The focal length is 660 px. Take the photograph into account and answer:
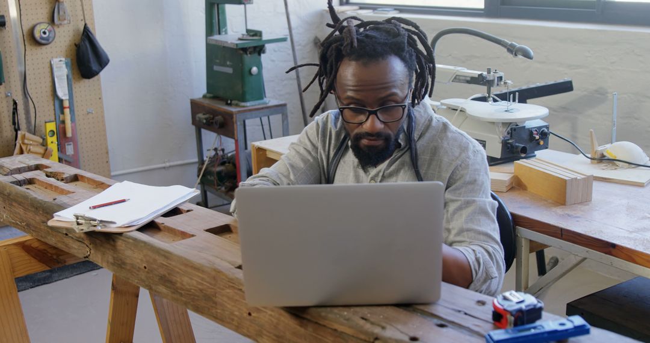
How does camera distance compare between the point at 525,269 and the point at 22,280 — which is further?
the point at 22,280

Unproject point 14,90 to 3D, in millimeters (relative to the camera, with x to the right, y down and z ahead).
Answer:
(-1509, -393, 3188)

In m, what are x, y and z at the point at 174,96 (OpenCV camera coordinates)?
(-0.90, -0.45, 3.95)

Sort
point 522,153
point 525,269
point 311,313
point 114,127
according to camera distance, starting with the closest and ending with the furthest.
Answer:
1. point 311,313
2. point 525,269
3. point 522,153
4. point 114,127

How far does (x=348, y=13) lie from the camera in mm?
4152

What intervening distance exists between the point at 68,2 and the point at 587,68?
2488mm

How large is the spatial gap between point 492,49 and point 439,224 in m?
2.44

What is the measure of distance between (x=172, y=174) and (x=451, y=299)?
3.14 metres

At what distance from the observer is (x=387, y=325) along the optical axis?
1.06 m

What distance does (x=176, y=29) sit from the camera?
12.7ft

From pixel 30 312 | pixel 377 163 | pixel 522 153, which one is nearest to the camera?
pixel 377 163

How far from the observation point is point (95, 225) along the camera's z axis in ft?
5.19

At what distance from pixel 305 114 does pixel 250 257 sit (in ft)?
10.7

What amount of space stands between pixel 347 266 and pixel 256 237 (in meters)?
0.15

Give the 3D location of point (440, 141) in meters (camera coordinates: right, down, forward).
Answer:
(0.27, -0.07, 1.53)

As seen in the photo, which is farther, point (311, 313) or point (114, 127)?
point (114, 127)

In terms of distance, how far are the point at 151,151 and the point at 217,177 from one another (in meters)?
0.53

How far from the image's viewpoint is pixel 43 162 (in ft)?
7.07

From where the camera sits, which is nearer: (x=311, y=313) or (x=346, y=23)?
(x=311, y=313)

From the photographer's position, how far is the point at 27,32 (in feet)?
10.4

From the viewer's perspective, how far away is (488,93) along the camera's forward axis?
236 cm

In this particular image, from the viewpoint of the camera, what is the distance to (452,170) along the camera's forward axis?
4.87 ft

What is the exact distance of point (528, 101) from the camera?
315 cm
